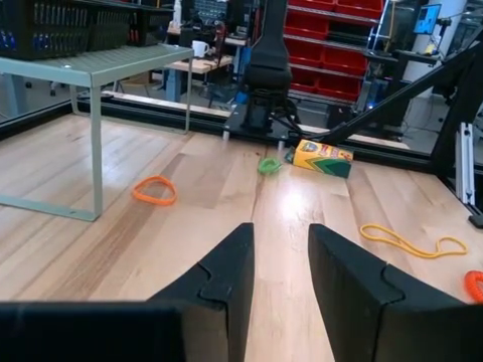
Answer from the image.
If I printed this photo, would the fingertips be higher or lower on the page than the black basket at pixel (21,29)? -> lower
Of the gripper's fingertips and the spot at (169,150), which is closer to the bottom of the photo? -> the gripper's fingertips
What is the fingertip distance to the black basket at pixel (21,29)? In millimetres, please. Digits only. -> 291
